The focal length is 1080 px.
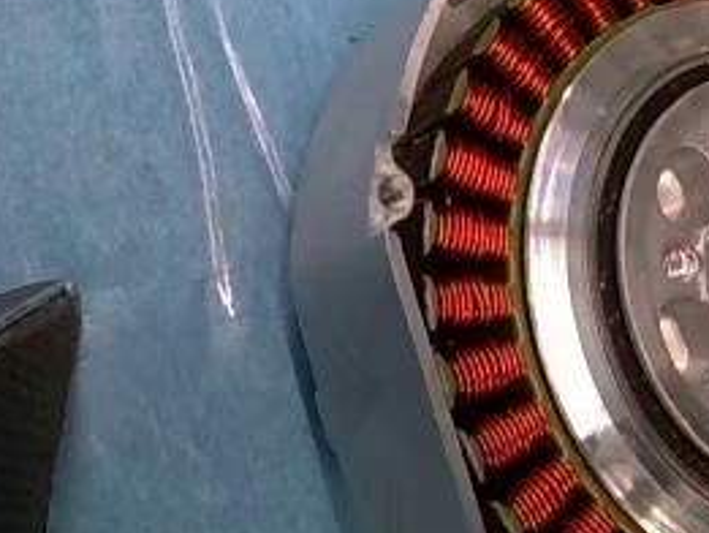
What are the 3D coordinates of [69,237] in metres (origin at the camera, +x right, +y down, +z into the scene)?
(-0.029, -0.003, 0.110)

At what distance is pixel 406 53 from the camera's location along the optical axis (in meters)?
0.094

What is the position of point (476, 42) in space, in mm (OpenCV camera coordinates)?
(12, -21, 102)

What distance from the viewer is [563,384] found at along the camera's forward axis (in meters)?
0.100

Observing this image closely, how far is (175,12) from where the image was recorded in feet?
0.395

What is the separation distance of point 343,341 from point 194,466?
0.074 feet

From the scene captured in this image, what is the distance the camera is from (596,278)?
0.335ft

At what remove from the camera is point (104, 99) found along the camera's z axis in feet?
0.377

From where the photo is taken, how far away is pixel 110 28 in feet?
0.383

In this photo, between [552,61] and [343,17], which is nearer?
[552,61]

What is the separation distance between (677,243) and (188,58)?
56mm

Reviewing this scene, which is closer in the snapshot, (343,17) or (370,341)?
(370,341)

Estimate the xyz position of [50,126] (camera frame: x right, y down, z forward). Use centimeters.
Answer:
(-3.2, -1.5, 11.2)

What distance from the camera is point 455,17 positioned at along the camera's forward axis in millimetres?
104

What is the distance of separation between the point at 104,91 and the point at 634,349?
0.200 feet

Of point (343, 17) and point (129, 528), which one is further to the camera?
point (343, 17)

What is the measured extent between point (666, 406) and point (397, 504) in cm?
2.8

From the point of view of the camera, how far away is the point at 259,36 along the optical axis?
0.408 ft

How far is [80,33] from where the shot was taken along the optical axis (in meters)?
0.115

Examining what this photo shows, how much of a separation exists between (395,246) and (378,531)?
31 mm

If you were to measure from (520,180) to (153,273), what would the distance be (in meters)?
0.040
